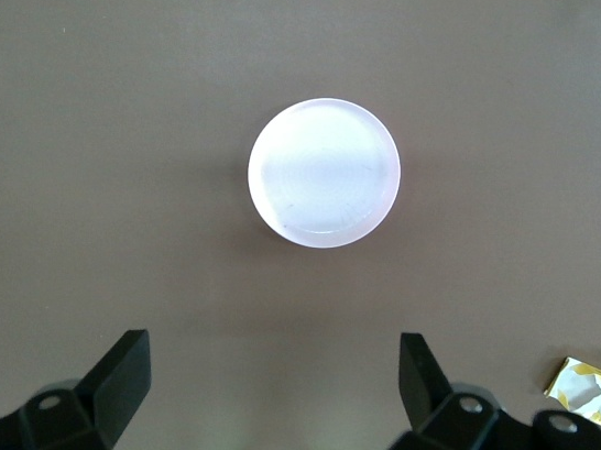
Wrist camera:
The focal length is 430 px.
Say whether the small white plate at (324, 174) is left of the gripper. No
